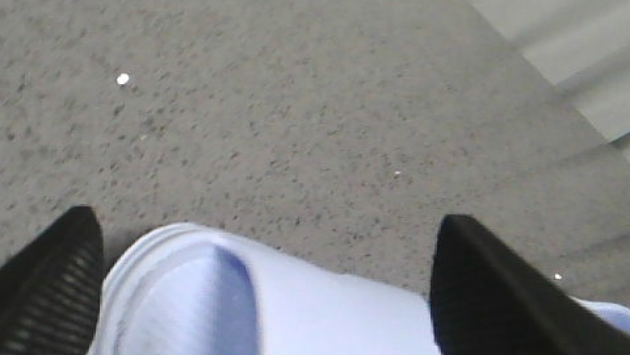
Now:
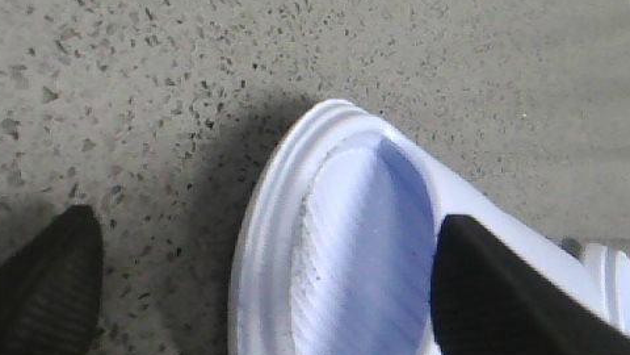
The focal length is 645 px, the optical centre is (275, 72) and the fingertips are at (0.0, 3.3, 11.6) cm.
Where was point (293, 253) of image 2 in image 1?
out of view
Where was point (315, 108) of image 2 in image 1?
[139, 241]
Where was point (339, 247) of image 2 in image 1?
[193, 347]
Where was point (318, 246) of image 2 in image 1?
[166, 352]
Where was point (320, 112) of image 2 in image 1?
[143, 243]
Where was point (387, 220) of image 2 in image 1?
[247, 311]
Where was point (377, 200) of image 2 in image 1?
[231, 297]
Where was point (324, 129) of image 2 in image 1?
[140, 258]
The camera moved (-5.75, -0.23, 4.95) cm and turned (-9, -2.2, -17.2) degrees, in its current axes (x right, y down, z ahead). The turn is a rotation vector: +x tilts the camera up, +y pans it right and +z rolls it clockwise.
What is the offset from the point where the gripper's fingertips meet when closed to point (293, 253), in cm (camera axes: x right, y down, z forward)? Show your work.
Same point in image 1: out of view, so can't triangulate
Estimated depth ≈ 14.1 cm
Right of the camera = (x − centre x) × depth ÷ focal length = (293 − 275) × 14.1 ÷ 645 = 0.4 cm
Down from the camera = (y − centre y) × depth ÷ focal length = (253 − 72) × 14.1 ÷ 645 = 4.0 cm
From the fingertips = (right, down, depth) − fingertips = (0.4, 4.0, 14.1) − (0.0, 3.3, 11.6) = (0.4, 0.7, 2.5) cm
Between the fingers? no
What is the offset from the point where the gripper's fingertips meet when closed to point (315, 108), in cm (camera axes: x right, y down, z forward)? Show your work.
Same point in image 1: (139, 241)
Lens distortion: small
With the camera's turn undone = (139, 241) rotated by (9, 2.2, 17.2) degrees = (140, 95)
Disparity in x = 140 − 315 = -175 px
Pixels from centre = 140 − 275 = -135 px
Depth = (focal length × move right − pixels from centre × move ahead) ÷ disparity = (645 × (-5.75) − (-135) × 4.95) ÷ (-175) = (-3708.75 − (-668.25)) ÷ (-175) = -3040.5 ÷ (-175) = 17.4 cm
Right of the camera = (x − centre x) × depth ÷ focal length = (315 − 275) × 17.4 ÷ 645 = 1.1 cm
Down from the camera = (y − centre y) × depth ÷ focal length = (108 − 72) × 17.4 ÷ 645 = 1.0 cm
From the fingertips = (right, down, depth) − fingertips = (1.1, 1.0, 17.4) − (0.0, 3.3, 11.6) = (1.1, -2.3, 5.8) cm
Between the fingers? no
